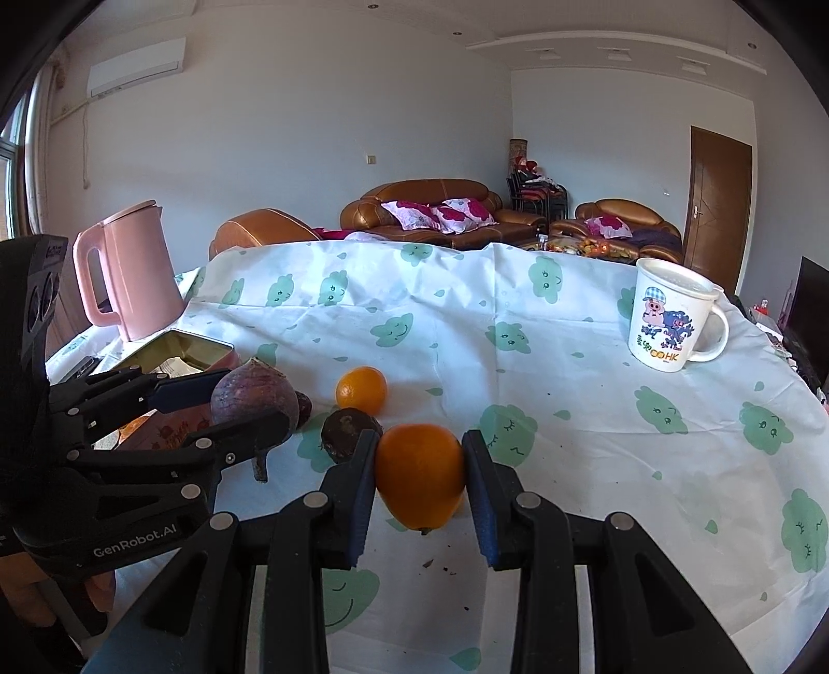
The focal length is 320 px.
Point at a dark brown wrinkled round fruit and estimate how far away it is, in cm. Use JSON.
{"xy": [343, 426], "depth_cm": 19.0}
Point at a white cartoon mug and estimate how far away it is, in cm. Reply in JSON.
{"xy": [674, 300], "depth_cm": 21.8}
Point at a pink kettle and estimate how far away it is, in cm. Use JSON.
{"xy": [151, 275], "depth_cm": 36.4}
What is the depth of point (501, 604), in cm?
11.0
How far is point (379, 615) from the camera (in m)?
0.111
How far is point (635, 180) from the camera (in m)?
2.787
